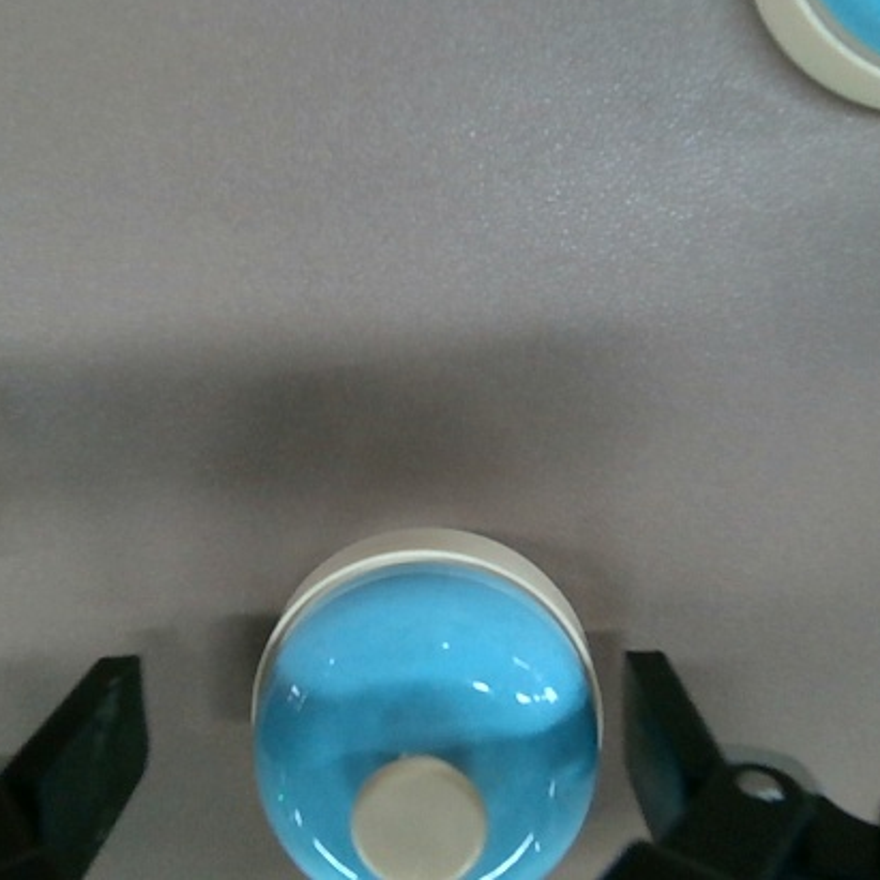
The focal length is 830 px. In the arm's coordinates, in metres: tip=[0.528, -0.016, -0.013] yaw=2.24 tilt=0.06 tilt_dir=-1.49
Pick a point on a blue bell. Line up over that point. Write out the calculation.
Blue bell: at (425, 709)
Going straight down, the gripper lands at: (382, 671)
Gap right in the picture ≈ 0.010 m
Gap up in the picture ≈ 0.010 m, ignoring height (the point only appears below the landing spot because of the viewpoint)
Picture right, in the arm's axes = (cos(yaw), sin(yaw)) = (cos(2.24), sin(2.24)) = (-0.620, 0.784)
Picture up, in the arm's axes = (-sin(yaw), cos(yaw)) = (-0.784, -0.620)
Move = gap right × picture right + gap up × picture up = 0.010 × (-0.620, 0.784) + 0.010 × (-0.784, -0.620) = (-0.014, 0.002) m
Target = tip + move = (0.528, -0.016) + (-0.014, 0.002) = (0.514, -0.014) m
Distance to move = √((-0.014)² + 0.002²) = 0.014 m
Lined up already (within 0.02 m)? 0.014 < 0.02, so yes
